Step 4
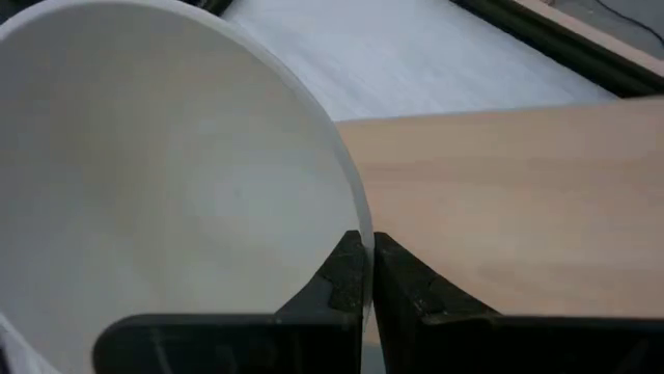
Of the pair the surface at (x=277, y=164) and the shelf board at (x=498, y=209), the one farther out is the shelf board at (x=498, y=209).
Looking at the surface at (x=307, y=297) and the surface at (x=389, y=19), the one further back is the surface at (x=389, y=19).
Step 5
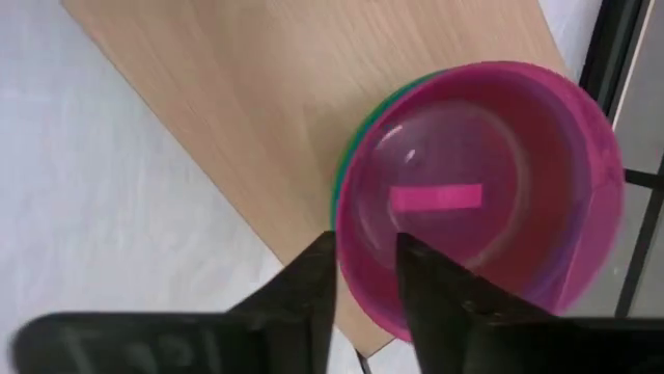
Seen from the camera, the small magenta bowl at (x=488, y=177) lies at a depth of 15.2 centimeters.
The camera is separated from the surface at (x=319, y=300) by 6.7 centimeters.
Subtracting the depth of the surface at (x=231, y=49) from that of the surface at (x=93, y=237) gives 4.0 centimeters.
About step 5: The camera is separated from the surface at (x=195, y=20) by 15.3 centimeters.
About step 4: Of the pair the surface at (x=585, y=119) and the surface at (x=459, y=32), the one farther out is the surface at (x=459, y=32).
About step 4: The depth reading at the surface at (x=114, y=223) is 14.8 centimeters.
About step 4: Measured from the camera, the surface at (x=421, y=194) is 29.0 centimeters away.
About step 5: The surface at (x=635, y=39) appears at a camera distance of 22.8 centimeters.
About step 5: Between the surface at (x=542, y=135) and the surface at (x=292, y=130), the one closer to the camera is the surface at (x=542, y=135).
